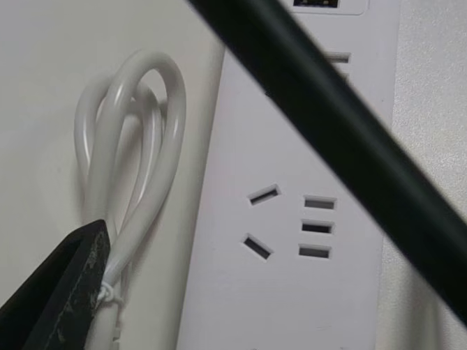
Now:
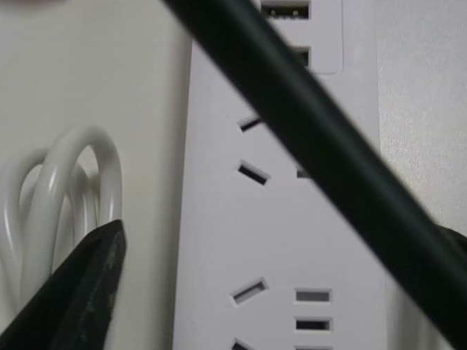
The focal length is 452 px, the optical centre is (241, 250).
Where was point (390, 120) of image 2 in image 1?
[414, 67]
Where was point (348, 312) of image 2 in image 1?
[351, 220]
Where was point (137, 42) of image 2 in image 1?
out of view
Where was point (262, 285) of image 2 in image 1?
[275, 193]
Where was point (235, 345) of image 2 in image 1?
[248, 242]
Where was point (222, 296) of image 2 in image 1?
[240, 201]
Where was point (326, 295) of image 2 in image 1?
[332, 204]
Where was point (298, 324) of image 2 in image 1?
[305, 228]
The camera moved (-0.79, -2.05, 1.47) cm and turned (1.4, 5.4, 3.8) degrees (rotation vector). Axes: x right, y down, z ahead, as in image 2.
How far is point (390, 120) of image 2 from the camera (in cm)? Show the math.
In image 1: (414, 67)
Lens distortion: small
Corrected for the turn = (414, 67) rotated by (-1.4, -5.4, -3.8) degrees = (354, 76)
Shift in y = 76 − 120 = -44 px
Pixels from centre = 76 − 250 = -174 px
Depth = (focal length × move down − pixels from centre × move ahead) ÷ shift = (452 × (-2.05) − (-174) × 1.47) ÷ (-44) = (-926.6 − (-255.78)) ÷ (-44) = -670.82 ÷ (-44) = 15.2 cm
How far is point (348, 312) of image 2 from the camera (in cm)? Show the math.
In image 1: (351, 220)
Lens distortion: small
Corrected for the turn = (351, 220) rotated by (-1.4, -5.4, -3.8) degrees = (305, 226)
Shift in y = 226 − 312 = -86 px
Pixels from centre = 226 − 250 = -24 px
Depth = (focal length × move down − pixels from centre × move ahead) ÷ shift = (452 × (-2.05) − (-24) × 1.47) ÷ (-86) = (-926.6 − (-35.28)) ÷ (-86) = -891.32 ÷ (-86) = 10.4 cm
